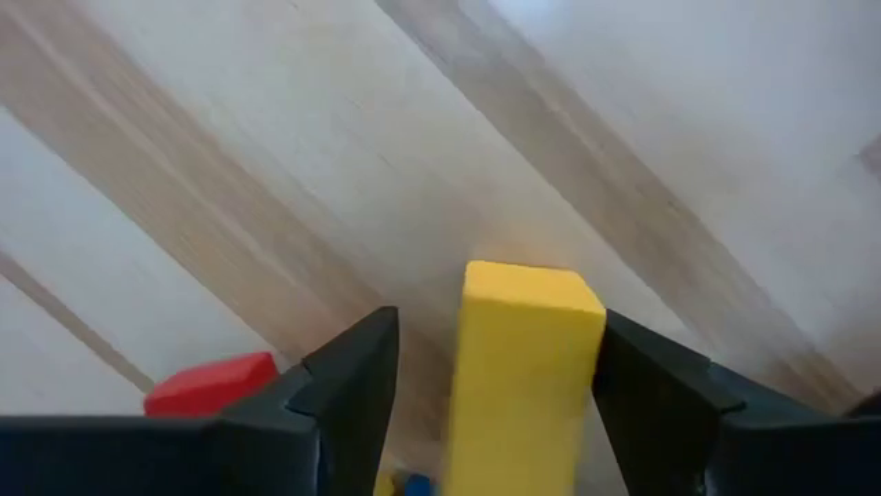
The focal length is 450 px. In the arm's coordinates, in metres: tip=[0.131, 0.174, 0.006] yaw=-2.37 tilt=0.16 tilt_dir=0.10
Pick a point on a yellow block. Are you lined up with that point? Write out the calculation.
Yellow block: pixel (530, 358)
Going straight down, the gripper lands at: (490, 327)
Error right in the picture ≈ 0.008 m
Error up in the picture ≈ 0.002 m
Picture right, in the arm's axes = (cos(yaw), sin(yaw)) = (cos(-2.37), sin(-2.37)) = (-0.717, -0.697)
Picture up, in the arm's axes = (-sin(yaw), cos(yaw)) = (0.697, -0.717)
Move = error right × picture right + error up × picture up = 0.008 × (-0.717, -0.697) + 0.002 × (0.697, -0.717) = (-0.004, -0.007) m
Goal = tip + move = (0.131, 0.174) + (-0.004, -0.007) = (0.127, 0.167) m
Distance to move = √((-0.004)² + (-0.007)²) = 0.008 m
Lined up (within 0.02 m)? 0.008 < 0.02, so yes
